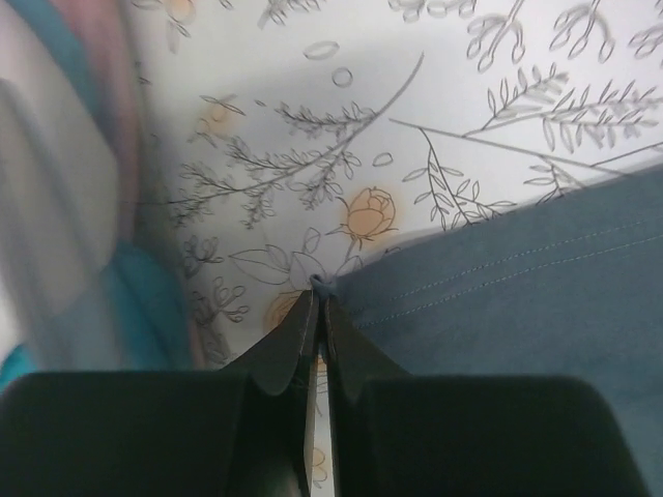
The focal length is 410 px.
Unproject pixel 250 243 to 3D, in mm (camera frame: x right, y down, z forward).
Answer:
(-29, -3, 163)

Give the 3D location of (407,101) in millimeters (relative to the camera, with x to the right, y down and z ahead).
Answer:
(28, -49, 133)

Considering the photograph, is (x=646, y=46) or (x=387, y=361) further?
(x=646, y=46)

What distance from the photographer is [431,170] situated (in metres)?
0.137

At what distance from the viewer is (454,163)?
135mm

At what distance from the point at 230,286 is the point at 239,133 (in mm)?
63

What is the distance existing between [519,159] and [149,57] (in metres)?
0.136

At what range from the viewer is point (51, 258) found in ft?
0.356

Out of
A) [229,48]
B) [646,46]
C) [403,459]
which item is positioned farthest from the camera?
[229,48]

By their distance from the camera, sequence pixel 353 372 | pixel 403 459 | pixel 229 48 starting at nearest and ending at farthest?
pixel 403 459, pixel 353 372, pixel 229 48

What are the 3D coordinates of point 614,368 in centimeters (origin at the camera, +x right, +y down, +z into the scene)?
(10.0, 4.0, 13.7)

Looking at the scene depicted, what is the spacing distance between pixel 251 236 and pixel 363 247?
0.045m

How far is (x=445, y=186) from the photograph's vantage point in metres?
0.138

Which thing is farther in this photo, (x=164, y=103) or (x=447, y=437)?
(x=164, y=103)

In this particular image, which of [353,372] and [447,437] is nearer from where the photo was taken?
[447,437]

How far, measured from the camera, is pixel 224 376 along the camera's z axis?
0.033 metres

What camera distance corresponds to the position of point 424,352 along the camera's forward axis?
152 millimetres

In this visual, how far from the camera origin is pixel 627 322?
13.3 cm

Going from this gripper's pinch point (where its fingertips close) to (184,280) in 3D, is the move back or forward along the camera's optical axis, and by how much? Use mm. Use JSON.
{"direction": "forward", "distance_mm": 26}

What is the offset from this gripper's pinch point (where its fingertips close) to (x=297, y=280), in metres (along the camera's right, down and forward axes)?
(-0.009, -0.007, 0.013)

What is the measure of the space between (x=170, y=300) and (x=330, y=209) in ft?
0.223

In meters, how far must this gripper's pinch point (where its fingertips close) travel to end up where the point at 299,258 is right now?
0.020

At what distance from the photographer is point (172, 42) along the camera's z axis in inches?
5.74

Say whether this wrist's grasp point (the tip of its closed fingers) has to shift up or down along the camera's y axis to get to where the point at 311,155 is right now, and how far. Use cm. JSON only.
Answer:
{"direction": "up", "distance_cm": 5.3}

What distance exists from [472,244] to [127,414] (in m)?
0.129

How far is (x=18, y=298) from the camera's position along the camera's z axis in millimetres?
106

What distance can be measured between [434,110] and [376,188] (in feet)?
0.105
